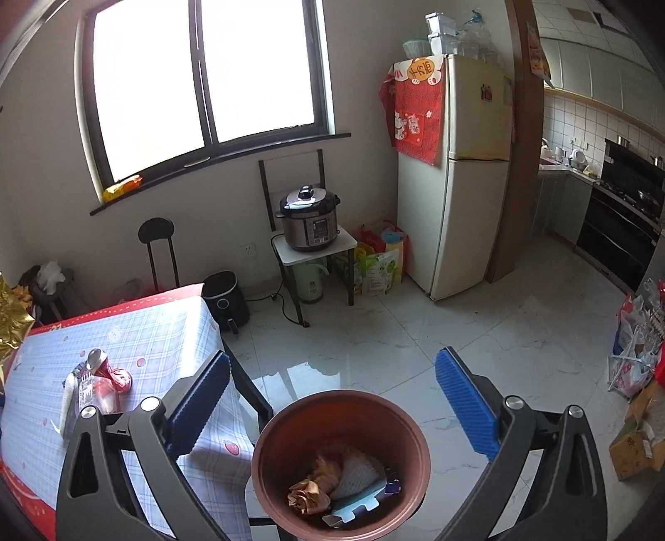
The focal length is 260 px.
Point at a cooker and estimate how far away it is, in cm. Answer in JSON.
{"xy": [309, 218], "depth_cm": 110.5}
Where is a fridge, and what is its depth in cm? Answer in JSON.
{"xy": [461, 174], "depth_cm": 100.0}
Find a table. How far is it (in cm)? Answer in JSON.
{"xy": [158, 333], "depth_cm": 47.3}
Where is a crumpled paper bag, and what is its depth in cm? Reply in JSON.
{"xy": [315, 487], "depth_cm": 28.4}
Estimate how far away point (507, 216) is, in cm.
124.8
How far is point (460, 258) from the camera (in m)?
1.32
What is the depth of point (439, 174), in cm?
107.7
